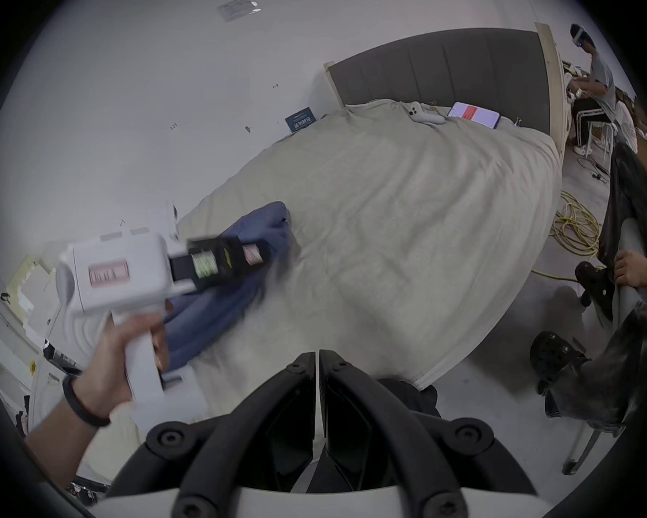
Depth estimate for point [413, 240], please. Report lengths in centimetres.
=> Roughly 26.8 cm.
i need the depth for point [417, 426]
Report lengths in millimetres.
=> About 44 mm.
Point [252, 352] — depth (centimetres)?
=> 26.0 cm.
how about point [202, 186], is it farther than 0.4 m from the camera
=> Yes
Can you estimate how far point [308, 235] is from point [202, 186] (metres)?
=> 1.045 m
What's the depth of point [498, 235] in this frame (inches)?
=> Close to 8.4 in.
